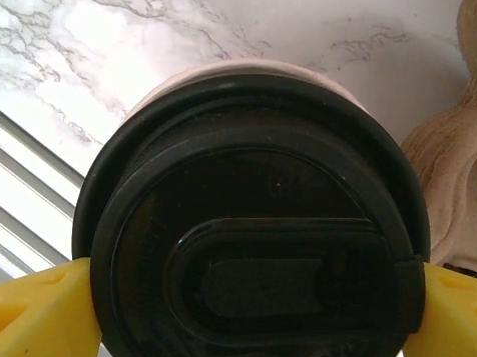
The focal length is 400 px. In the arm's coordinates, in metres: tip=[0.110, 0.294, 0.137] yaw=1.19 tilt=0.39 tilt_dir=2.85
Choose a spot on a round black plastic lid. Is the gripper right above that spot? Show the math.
Round black plastic lid: pixel (254, 227)
Spot straight below the gripper: (250, 279)
Gap right in the picture ≈ 0.001 m
Gap up in the picture ≈ 0.017 m
Picture right, in the arm's axes = (cos(yaw), sin(yaw)) = (cos(1.19), sin(1.19)) = (0.372, 0.928)
Picture up, in the arm's axes = (-sin(yaw), cos(yaw)) = (-0.928, 0.372)
Move = gap right * picture right + gap up * picture up = 0.001 * (0.372, 0.928) + 0.017 * (-0.928, 0.372) = (-0.015, 0.007) m
Goal = tip + move = (0.110, 0.294) + (-0.015, 0.007) = (0.095, 0.301) m
Length of the move = sqrt((-0.015)^2 + 0.007^2) = 0.017 m
Lined up (within 0.02 m)? 0.017 < 0.02, so yes
